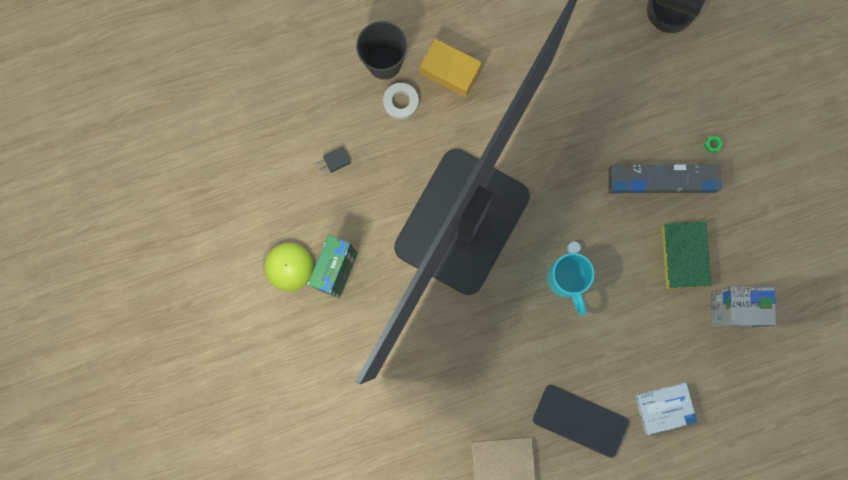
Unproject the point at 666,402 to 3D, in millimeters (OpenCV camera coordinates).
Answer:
(411, 275, 1838)

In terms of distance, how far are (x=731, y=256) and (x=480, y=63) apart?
551 mm

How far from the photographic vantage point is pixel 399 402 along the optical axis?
73.55 inches

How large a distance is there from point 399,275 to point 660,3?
642 millimetres

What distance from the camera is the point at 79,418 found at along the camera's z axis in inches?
73.62

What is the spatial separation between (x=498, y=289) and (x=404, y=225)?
198 millimetres

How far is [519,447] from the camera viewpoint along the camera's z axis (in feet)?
6.02

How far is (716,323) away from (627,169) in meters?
0.30

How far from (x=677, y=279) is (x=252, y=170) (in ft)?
2.50

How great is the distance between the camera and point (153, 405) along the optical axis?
187.1cm

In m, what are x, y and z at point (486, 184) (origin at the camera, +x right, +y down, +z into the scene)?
(0.109, -0.097, 1.897)

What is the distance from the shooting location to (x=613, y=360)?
6.143 ft

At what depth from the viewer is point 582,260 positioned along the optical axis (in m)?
1.83

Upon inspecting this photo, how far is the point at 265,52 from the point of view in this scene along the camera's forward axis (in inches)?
76.20

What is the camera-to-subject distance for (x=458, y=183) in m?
1.90

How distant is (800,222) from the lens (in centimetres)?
189.5

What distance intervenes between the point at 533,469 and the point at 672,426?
246 millimetres

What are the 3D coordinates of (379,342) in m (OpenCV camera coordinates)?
(-0.059, 0.135, 1.430)
